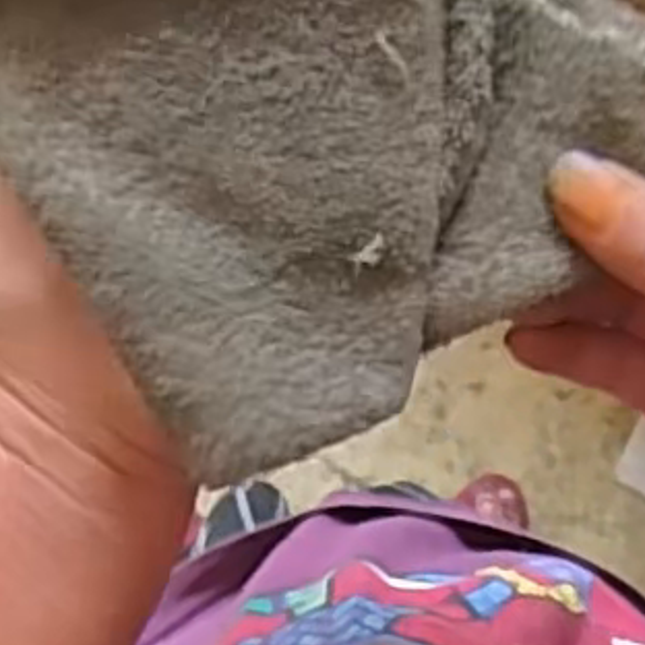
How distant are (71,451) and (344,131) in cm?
9.6

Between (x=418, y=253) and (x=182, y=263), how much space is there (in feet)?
0.17

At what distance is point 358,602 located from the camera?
0.38m

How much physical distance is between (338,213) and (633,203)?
0.07m

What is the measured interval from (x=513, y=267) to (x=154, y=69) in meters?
0.09

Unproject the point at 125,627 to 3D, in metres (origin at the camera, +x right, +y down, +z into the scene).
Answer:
(-0.045, 0.070, 0.298)

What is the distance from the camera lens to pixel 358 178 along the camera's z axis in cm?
28.9

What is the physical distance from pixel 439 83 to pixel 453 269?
1.66 inches

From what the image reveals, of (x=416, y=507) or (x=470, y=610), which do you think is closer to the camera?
(x=470, y=610)

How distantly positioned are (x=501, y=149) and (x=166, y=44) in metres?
0.08

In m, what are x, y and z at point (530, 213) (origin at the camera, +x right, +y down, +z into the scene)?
(0.047, -0.025, 0.286)

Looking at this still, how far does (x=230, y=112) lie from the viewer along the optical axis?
291 millimetres

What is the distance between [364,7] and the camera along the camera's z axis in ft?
0.96

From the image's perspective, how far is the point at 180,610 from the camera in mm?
480

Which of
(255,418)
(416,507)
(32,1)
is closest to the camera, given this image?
(255,418)

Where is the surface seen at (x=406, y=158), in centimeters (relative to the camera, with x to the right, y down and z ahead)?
(1.9, -3.7, 28.7)

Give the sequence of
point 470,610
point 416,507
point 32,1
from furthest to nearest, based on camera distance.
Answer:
point 416,507 > point 470,610 > point 32,1

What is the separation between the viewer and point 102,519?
0.963 feet

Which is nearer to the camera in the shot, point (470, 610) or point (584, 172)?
point (584, 172)

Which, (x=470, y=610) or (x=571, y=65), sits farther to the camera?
(x=470, y=610)

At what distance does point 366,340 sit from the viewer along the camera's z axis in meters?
0.29

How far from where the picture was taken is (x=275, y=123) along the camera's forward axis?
0.951ft

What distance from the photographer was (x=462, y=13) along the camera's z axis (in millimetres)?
288
